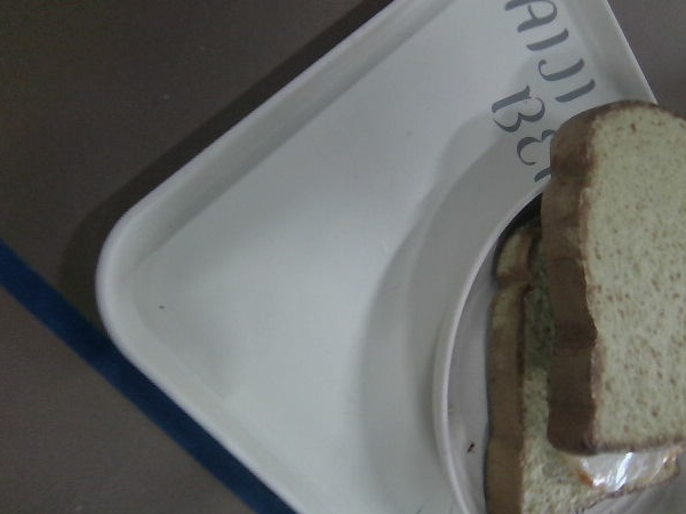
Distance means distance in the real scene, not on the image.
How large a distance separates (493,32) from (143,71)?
154 millimetres

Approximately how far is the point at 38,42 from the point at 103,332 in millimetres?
92

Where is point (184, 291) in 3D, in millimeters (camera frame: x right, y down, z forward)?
(-54, 12, 183)

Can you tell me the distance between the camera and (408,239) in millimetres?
223

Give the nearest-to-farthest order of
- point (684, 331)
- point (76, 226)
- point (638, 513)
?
point (76, 226)
point (684, 331)
point (638, 513)

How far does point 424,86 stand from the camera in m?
0.225

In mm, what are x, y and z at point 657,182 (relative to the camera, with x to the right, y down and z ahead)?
(129, -31, 216)

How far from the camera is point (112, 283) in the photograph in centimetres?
16.6

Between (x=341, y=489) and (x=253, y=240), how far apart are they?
0.106 meters

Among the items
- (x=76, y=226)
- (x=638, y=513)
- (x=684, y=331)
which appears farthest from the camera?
(x=638, y=513)

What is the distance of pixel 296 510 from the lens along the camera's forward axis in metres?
0.197

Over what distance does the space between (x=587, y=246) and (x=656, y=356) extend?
56 millimetres

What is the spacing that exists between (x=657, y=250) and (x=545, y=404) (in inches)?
3.07

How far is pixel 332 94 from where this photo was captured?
0.206 metres

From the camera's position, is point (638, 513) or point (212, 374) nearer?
point (212, 374)

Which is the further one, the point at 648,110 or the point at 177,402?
the point at 648,110

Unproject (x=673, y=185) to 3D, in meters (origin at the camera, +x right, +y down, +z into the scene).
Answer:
(0.138, -0.030, 0.220)

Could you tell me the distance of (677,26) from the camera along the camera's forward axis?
302 millimetres

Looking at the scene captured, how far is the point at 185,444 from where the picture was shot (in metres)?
0.186

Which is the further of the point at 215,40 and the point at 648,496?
the point at 648,496

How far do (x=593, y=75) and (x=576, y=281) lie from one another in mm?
128

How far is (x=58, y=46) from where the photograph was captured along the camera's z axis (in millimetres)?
166

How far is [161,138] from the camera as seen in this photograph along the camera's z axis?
180 mm
